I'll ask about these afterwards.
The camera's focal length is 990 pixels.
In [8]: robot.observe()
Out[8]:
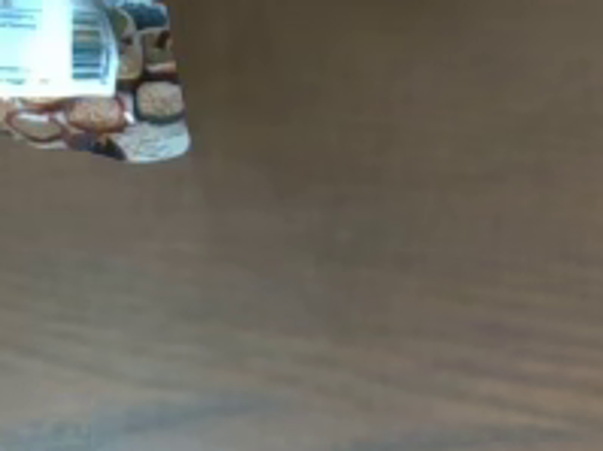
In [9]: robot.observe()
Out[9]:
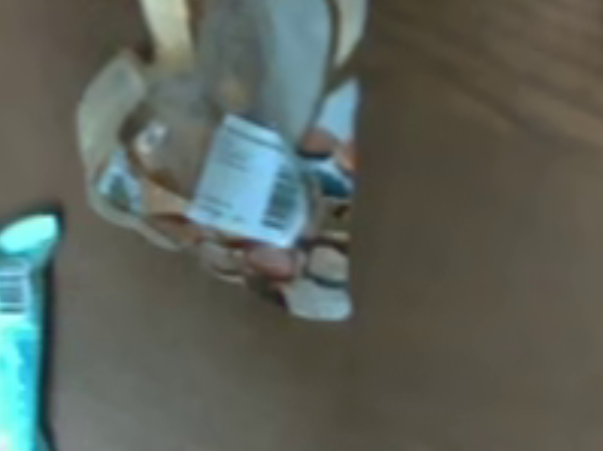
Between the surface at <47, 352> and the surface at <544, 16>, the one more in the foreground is the surface at <47, 352>.
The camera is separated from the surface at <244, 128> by 14.3 inches.
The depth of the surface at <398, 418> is 15.2 inches.
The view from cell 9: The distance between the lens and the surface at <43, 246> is 14.1 inches.
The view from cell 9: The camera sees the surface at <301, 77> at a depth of 15.7 inches.
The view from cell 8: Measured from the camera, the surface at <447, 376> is 14.1 inches away.
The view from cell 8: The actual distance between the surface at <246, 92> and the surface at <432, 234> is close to 3.2 inches.
